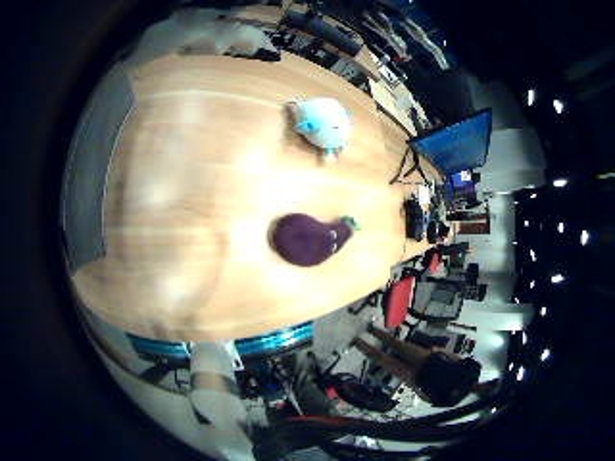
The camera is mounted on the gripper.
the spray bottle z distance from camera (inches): Spray bottle not visible.
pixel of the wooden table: x=193, y=193
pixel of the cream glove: Can't see any cream glove.
